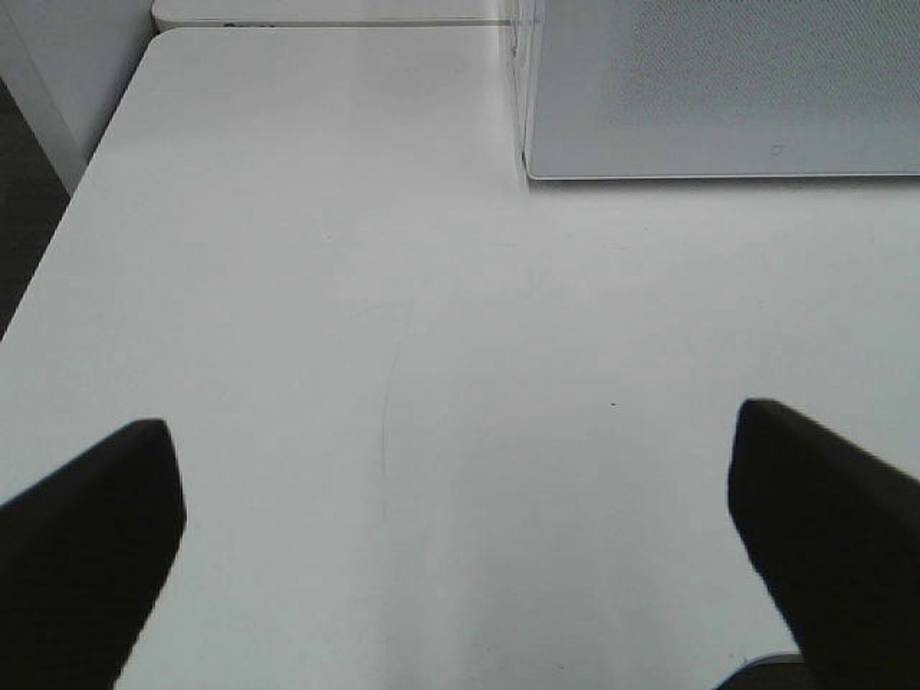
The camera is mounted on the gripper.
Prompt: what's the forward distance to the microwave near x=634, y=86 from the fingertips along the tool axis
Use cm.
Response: 38.9 centimetres or so.

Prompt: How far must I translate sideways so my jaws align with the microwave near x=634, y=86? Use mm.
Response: 122 millimetres to the right, roughly.

